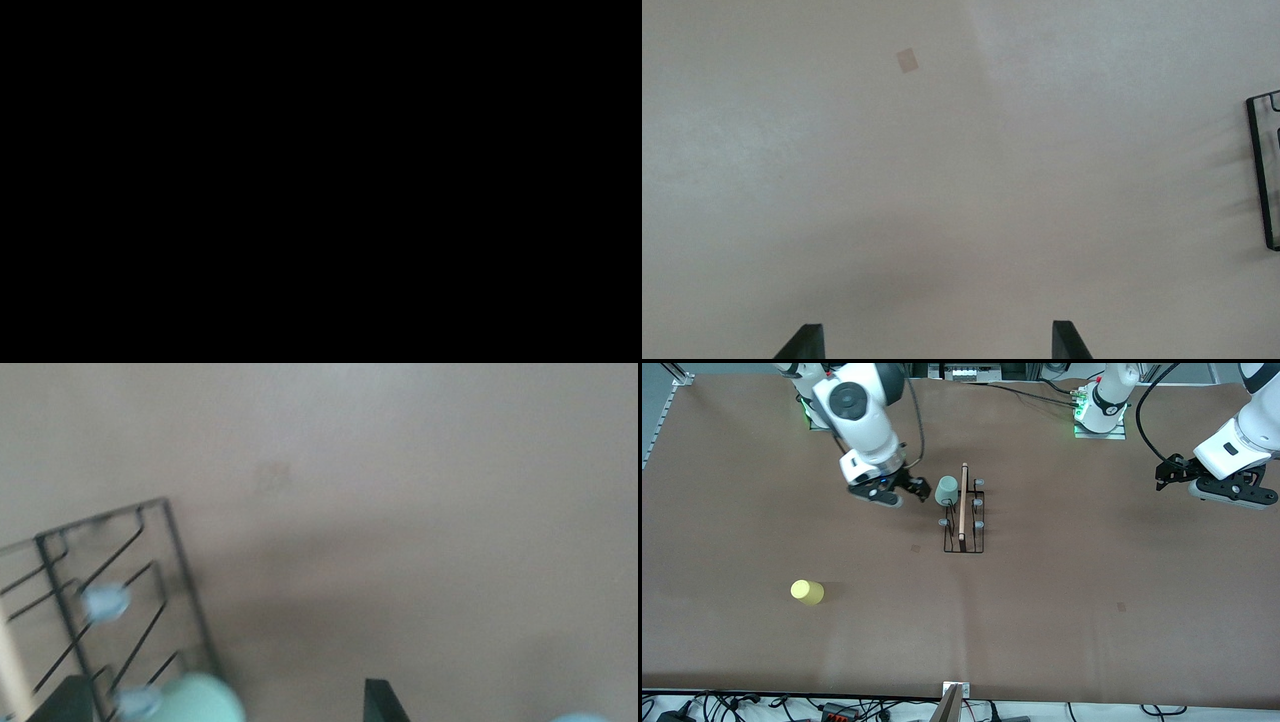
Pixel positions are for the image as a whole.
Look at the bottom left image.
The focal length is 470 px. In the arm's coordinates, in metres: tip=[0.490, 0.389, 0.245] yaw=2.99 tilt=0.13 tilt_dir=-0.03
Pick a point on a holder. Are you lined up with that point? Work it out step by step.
Holder: at (104, 603)
Going straight down, the gripper lands at: (284, 550)
Offset right in the picture ≈ -0.097 m
Offset up in the picture ≈ -0.004 m
Picture right, in the arm's axes = (cos(yaw), sin(yaw)) = (cos(2.99), sin(2.99)) = (-0.989, 0.151)
Picture up, in the arm's axes = (-sin(yaw), cos(yaw)) = (-0.151, -0.989)
Move = offset right × picture right + offset up × picture up = -0.097 × (-0.989, 0.151) + (-0.004) × (-0.151, -0.989) = (0.097, -0.011) m
New position = tip + move = (0.490, 0.389) + (0.097, -0.011) = (0.587, 0.378) m
Distance to move = √(0.097² + (-0.011)²) = 0.098 m
Lined up (within 0.02 m)? 0.098 ≥ 0.02, so no
